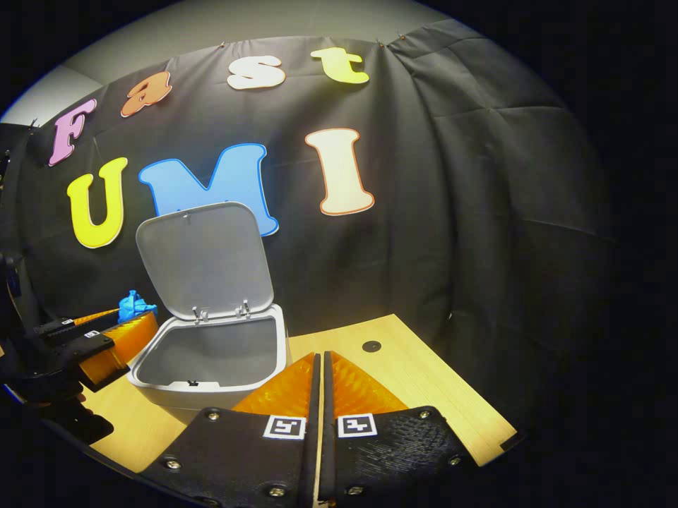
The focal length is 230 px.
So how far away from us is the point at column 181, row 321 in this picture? Roughly 281 millimeters from the viewpoint.
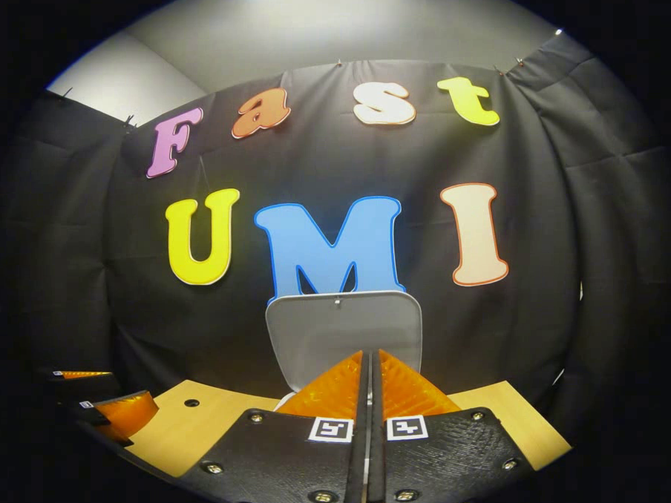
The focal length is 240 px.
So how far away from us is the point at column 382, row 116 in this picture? Roughly 557 millimeters from the viewpoint.
